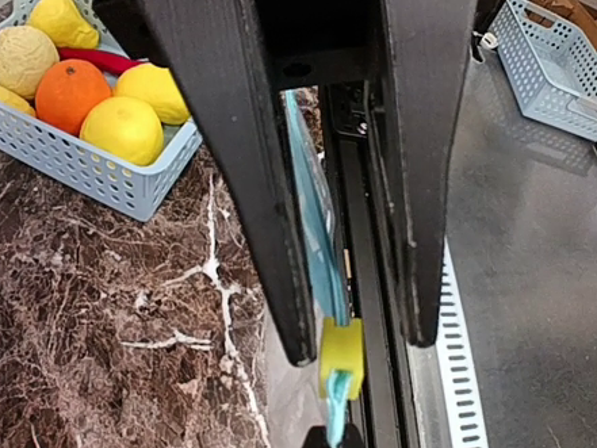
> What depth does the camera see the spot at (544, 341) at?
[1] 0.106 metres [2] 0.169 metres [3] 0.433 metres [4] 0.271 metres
3
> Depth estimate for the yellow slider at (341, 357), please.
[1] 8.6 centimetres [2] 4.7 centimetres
1
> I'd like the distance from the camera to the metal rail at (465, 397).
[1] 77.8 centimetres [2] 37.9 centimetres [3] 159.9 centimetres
2
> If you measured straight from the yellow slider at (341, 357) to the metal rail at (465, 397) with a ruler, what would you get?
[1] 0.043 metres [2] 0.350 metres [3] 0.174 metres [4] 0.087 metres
2
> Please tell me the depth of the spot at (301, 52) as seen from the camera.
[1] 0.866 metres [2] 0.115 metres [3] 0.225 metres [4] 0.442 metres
2
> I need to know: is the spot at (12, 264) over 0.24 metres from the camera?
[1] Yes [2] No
1
